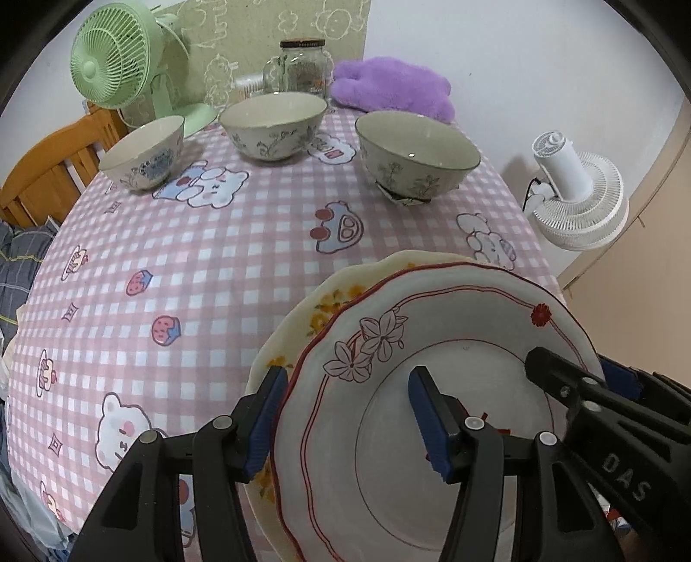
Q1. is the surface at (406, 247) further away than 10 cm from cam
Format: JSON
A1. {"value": true}

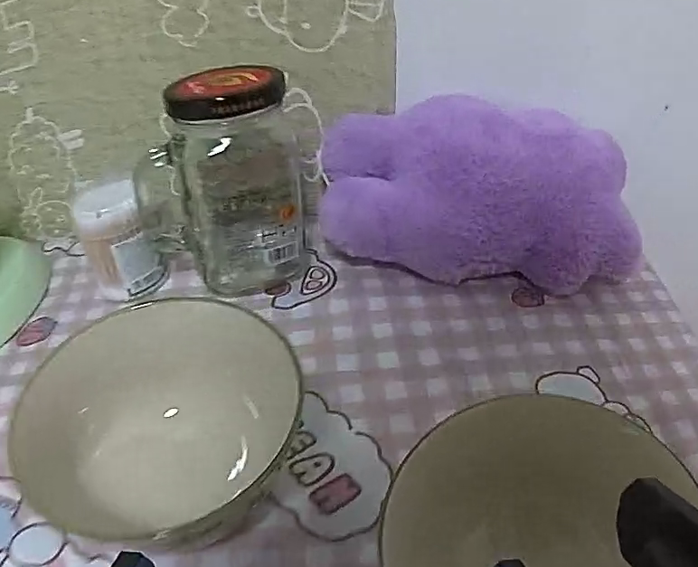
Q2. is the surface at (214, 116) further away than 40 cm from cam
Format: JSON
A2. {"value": false}

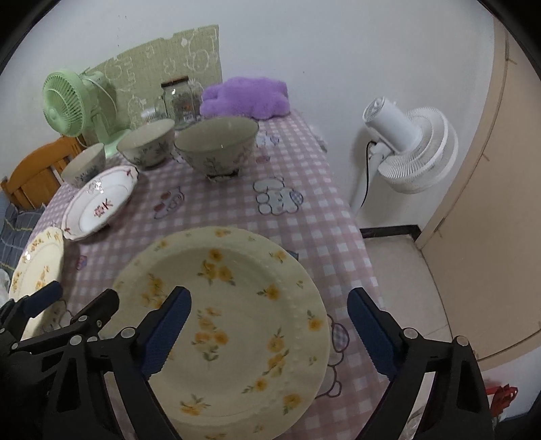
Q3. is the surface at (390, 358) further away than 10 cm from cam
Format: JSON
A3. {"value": false}

